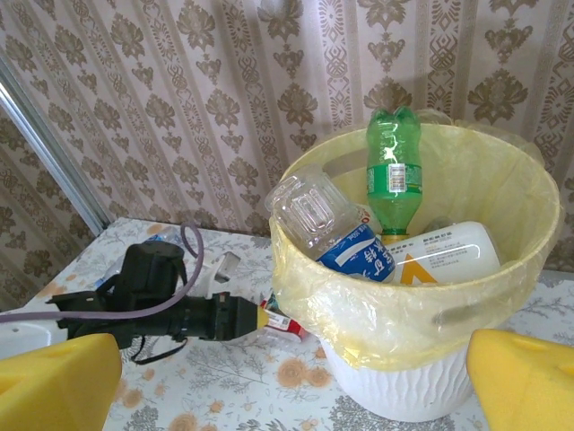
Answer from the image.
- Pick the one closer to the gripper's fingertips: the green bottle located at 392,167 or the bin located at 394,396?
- the green bottle
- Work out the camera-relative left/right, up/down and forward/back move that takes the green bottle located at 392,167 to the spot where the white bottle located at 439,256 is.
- 2.5 centimeters to the right, 8.9 centimeters down, 6.0 centimeters back
